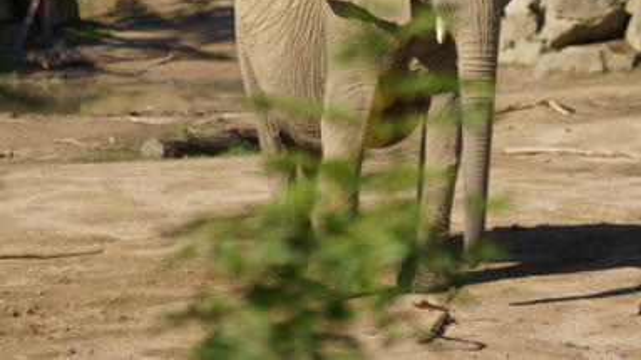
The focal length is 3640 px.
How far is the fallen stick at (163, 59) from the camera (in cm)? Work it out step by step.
Endpoints: (152, 64), (175, 53)
Actual span ~ 28.2 cm
Span in pixels = sqrt((175 - 152)**2 + (64 - 53)**2) = 25 px
Distance from the camera = focal length * actual span / span in pixels = 3640 * 28.2 / 25 = 4105.9 cm
